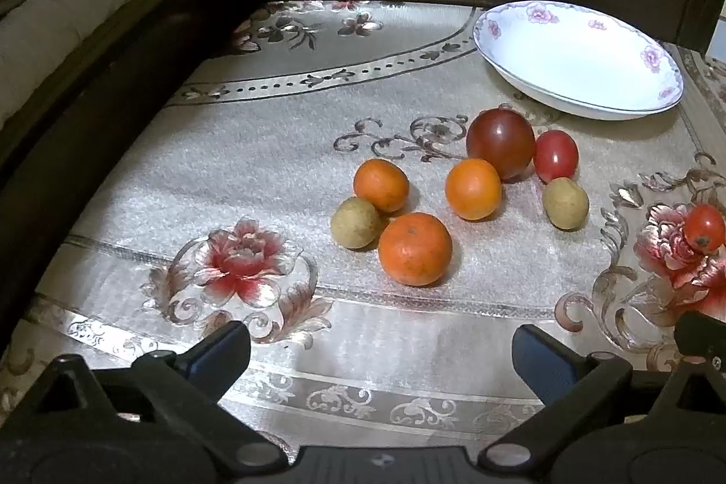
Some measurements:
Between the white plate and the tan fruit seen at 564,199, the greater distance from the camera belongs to the white plate.
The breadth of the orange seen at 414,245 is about 3.5 centimeters.
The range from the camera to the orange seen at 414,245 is 19.4 centimeters.
